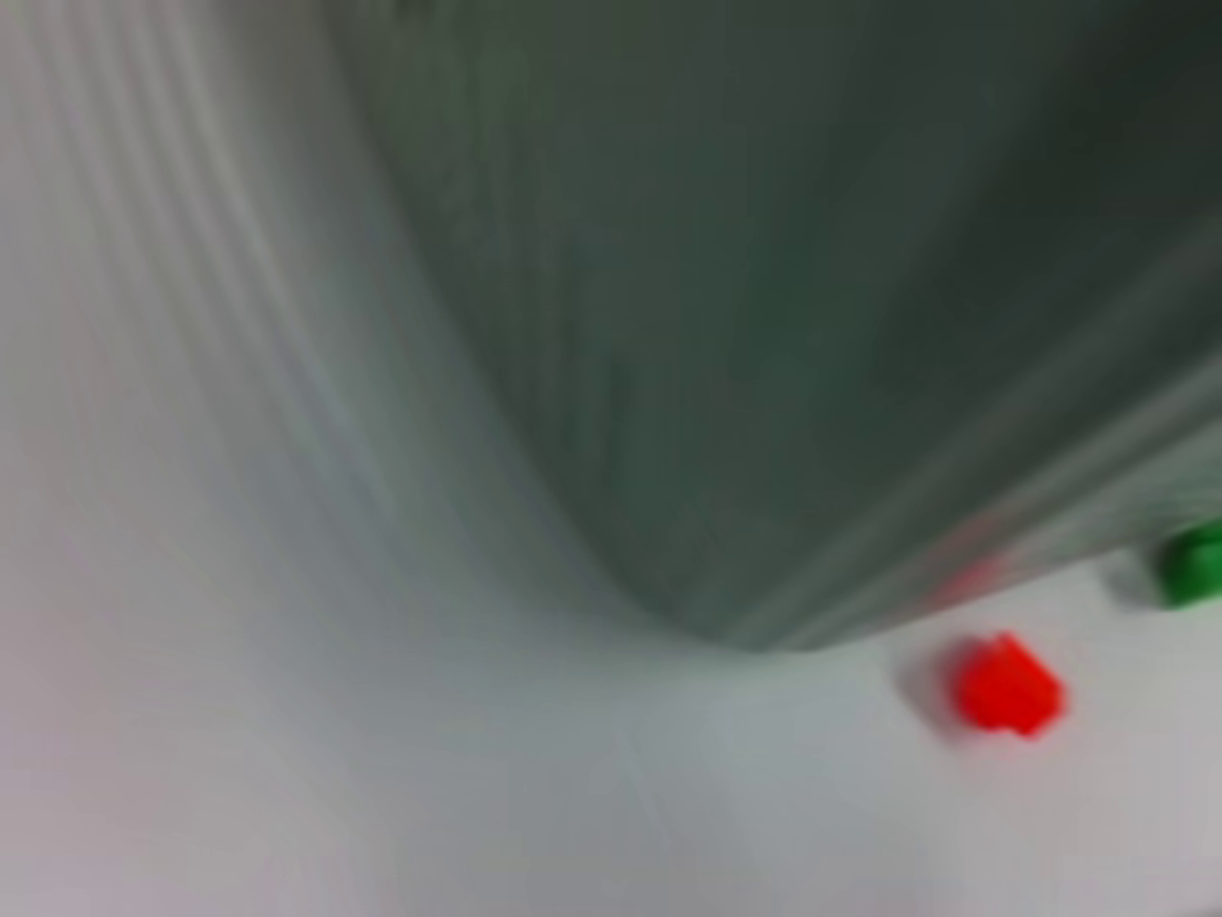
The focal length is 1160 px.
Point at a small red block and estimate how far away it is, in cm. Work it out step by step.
Location: (1003, 688)
Endpoints: (969, 658), (1043, 727)
Apparent size = √((1043 − 969)² + (727 − 658)²) = 101 px
True size ≈ 1.8 cm
Depth = focal length × true size ÷ apparent size = 1160 × 1.8 ÷ 101 = 20.7 cm
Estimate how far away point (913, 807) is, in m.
0.217
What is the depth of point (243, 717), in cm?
21.3
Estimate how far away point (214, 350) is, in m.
0.233
